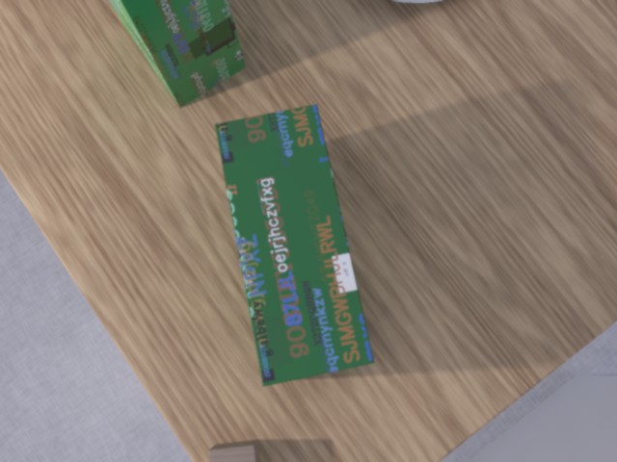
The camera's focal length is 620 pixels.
the box at [292, 246] camera range = 39 centimeters
viewer distance to point [336, 139] = 51 centimeters
lens-to-point [317, 155] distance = 40 centimeters
depth reading for point [209, 45] = 46 centimeters
lens-to-point [363, 345] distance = 38 centimeters
point [303, 326] z-depth = 38 centimeters
distance between the box at [292, 246] and point [336, 139] = 15 centimeters
measured depth of point [84, 56] = 53 centimeters
